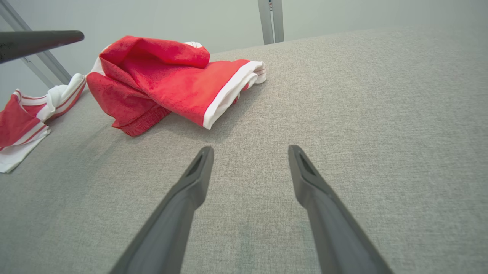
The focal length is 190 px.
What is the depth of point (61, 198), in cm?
22.6
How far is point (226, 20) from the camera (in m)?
0.667
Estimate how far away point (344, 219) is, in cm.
6.6
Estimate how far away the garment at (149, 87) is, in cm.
22.2
